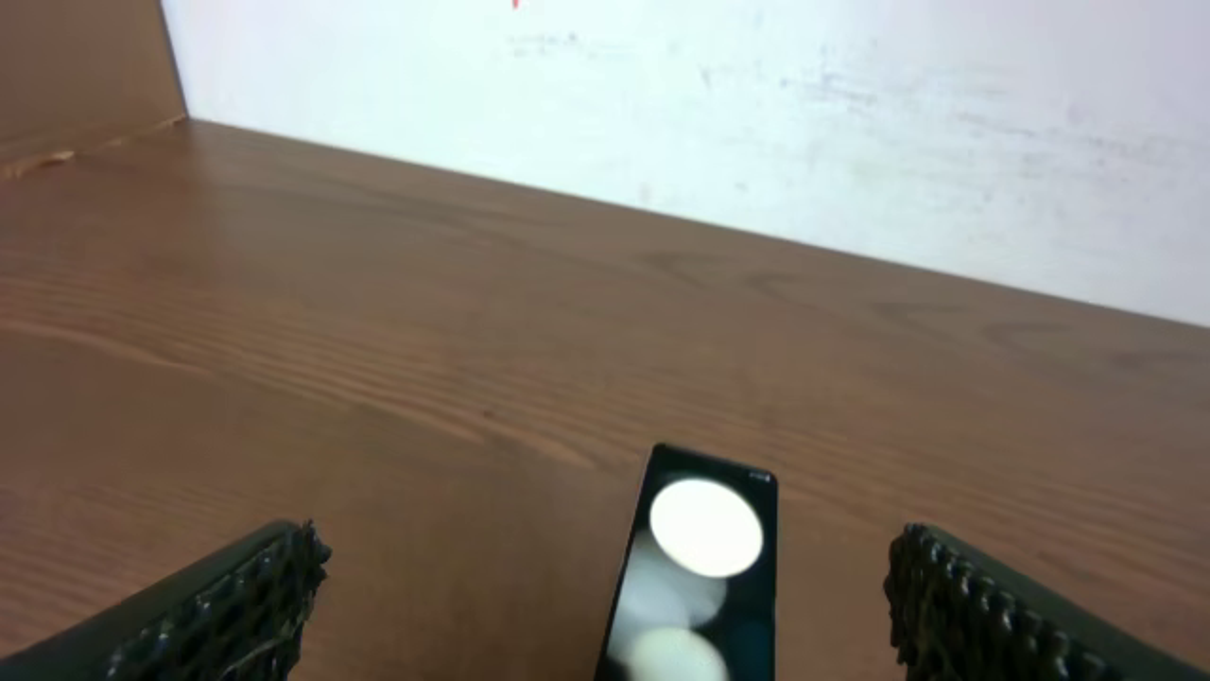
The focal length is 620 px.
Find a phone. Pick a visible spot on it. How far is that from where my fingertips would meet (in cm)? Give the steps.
Where the fingertips would meet: pixel (603, 558), depth ≈ 9.5 cm
Phone: pixel (694, 594), depth ≈ 26.7 cm
Forward = object depth - fingertip depth = 26.7 - 9.5 = 17.2 cm
Right of the fingertips ≈ 3.8 cm
Down from the fingertips ≈ 7.7 cm
Distance = √(forward² + right² + down²) = √(17.2² + 3.8² + 7.7²) = 19.2 cm
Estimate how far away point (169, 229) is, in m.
0.464
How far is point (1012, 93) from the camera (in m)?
0.505
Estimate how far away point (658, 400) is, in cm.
38.0
